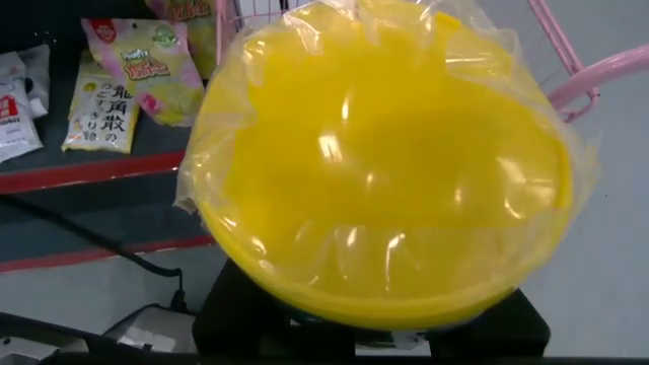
Measure how far point (611, 200) and point (623, 225) are from each other. Answer in inches. Roughly is fine. Tell me briefly.
The distance of point (611, 200) from point (623, 225) is about 4 inches.
Say how much deeper point (611, 200) sits than point (35, 22). Answer in inches. Roughly is fine. Tell me briefly.
Subtracting the depth of point (35, 22) from that of point (611, 200) gives 22 inches.
How far does the camera sit from point (623, 225) (inches)? Roughly is fine. Tell me briefly.
Looking through the camera, point (623, 225) is about 47 inches away.
please estimate depth for point (110, 159)
Answer in inches. Roughly is fine. Tell me briefly.
Looking through the camera, point (110, 159) is about 25 inches away.
How far is point (75, 167) from where the picture was taken (inches)? Roughly is fine. Tell me briefly.
Point (75, 167) is at a depth of 26 inches.
Please report the distance between the lens and point (571, 284). Answer in inches. Roughly is fine. Tell me briefly.
From where the picture was taken, point (571, 284) is about 44 inches away.
How far back from the lens is point (134, 154) (inches)? Roughly is fine. Tell me briefly.
The depth of point (134, 154) is 26 inches.
